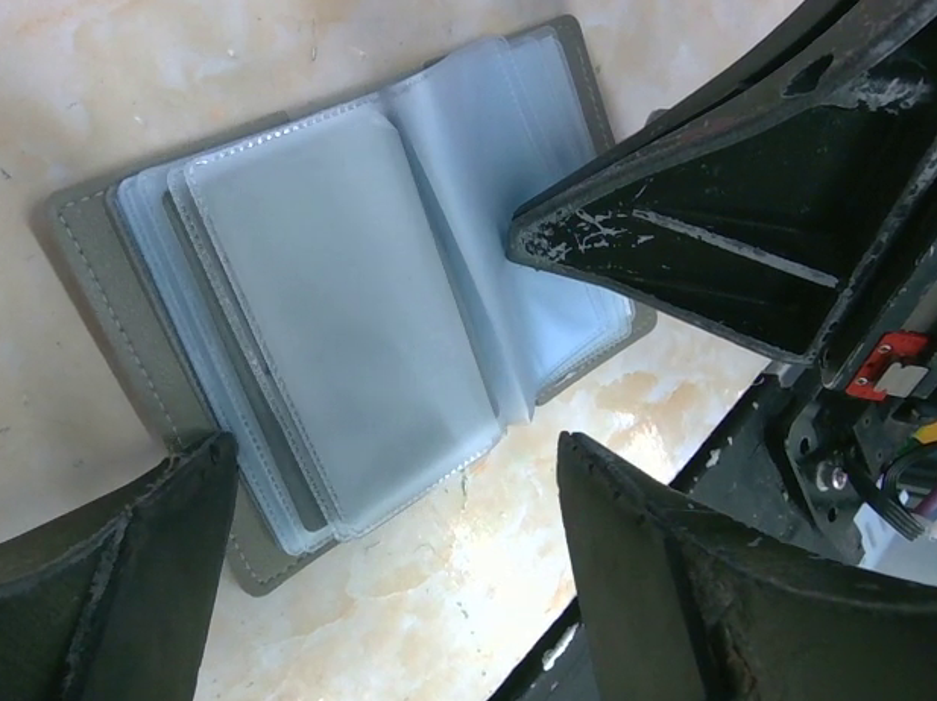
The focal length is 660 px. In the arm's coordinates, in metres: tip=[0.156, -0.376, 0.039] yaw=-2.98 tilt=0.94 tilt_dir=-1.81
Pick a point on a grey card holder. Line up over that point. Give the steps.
Grey card holder: at (315, 311)
Going straight down, the gripper lands at: (366, 440)
Offset right in the image ≈ -0.014 m
Offset up in the image ≈ 0.031 m
Image right, in the arm's axes = (cos(yaw), sin(yaw)) = (cos(-2.98), sin(-2.98)) = (-0.987, -0.161)
Image up, in the arm's axes = (-sin(yaw), cos(yaw)) = (0.161, -0.987)
Move = offset right × image right + offset up × image up = -0.014 × (-0.987, -0.161) + 0.031 × (0.161, -0.987) = (0.019, -0.028) m
New position = tip + move = (0.156, -0.376) + (0.019, -0.028) = (0.175, -0.404) m
Distance to move = √(0.019² + (-0.028)²) = 0.034 m
Lined up to begin with (within 0.02 m)? 0.034 ≥ 0.02, so no
